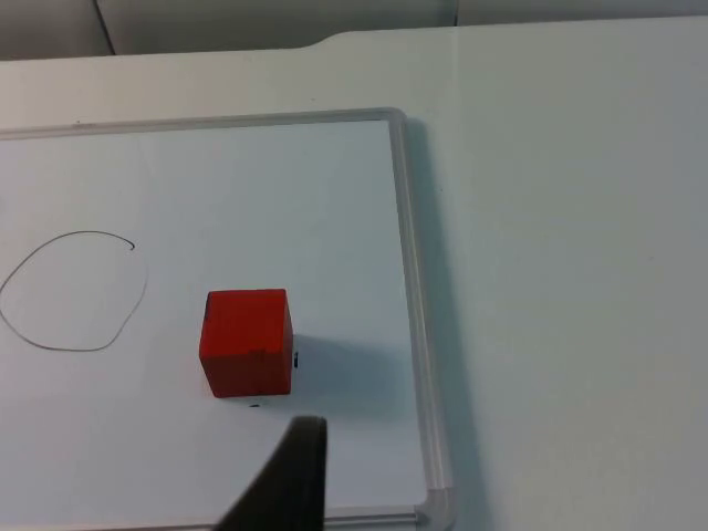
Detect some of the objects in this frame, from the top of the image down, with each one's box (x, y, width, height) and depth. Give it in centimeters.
- whiteboard: [0, 116, 430, 411], 42.4 cm
- red cube: [199, 290, 94, 107], 39.7 cm

